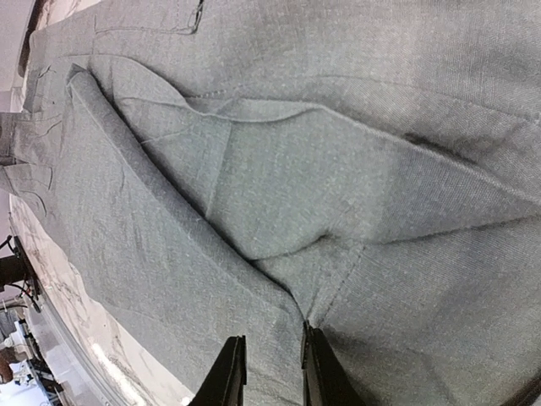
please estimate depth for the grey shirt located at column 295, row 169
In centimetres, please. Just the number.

9.9

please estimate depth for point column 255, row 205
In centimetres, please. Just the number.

11.1

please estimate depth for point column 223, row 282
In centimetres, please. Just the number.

12.2

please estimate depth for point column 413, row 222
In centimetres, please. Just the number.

7.8

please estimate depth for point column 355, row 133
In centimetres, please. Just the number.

8.4

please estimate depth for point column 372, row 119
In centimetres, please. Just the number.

8.1

